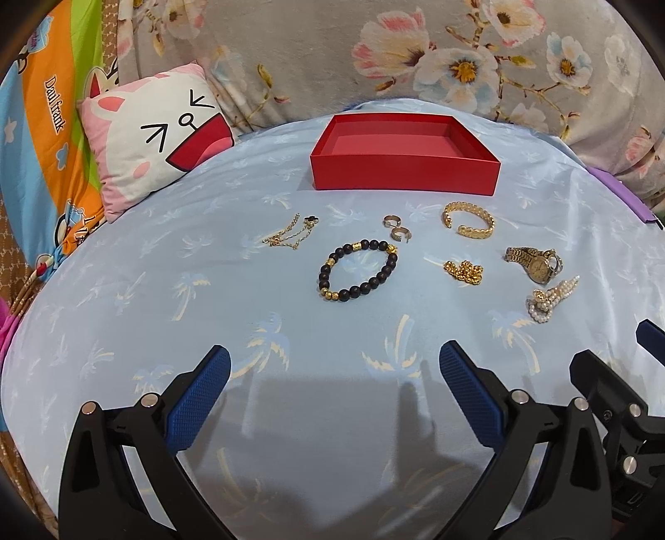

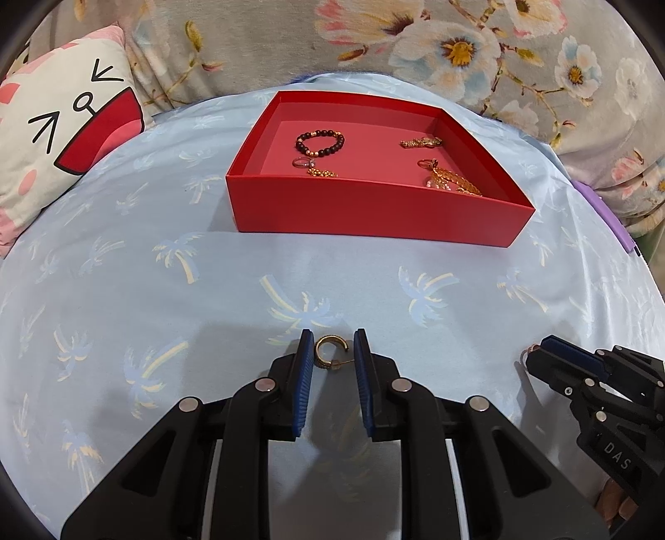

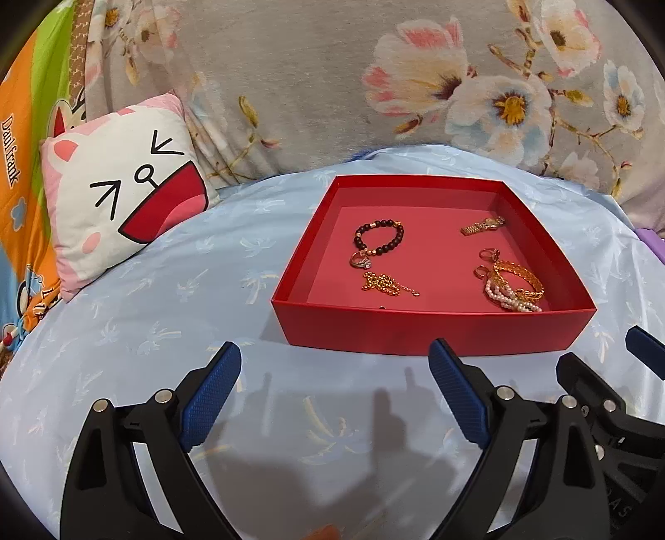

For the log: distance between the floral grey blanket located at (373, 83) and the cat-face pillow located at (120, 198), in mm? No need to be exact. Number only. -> 455
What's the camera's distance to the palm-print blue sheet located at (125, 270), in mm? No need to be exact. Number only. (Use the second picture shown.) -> 145
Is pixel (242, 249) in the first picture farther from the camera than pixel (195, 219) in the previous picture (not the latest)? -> Yes
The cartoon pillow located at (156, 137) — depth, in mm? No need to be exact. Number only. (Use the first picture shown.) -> 381
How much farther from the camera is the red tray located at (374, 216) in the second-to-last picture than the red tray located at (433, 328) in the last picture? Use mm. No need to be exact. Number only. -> 26
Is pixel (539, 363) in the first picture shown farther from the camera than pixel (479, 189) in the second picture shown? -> No
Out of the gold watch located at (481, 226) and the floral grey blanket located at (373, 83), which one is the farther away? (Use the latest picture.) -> floral grey blanket
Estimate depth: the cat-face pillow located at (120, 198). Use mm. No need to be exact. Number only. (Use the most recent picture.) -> 297
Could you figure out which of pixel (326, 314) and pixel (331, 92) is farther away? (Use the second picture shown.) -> pixel (331, 92)
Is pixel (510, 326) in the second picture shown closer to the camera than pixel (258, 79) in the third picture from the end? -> Yes
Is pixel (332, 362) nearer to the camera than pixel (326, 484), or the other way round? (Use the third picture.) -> pixel (326, 484)
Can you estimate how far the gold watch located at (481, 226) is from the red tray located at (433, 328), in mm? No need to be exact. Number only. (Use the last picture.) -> 206
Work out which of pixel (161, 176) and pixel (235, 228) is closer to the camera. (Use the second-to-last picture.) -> pixel (235, 228)
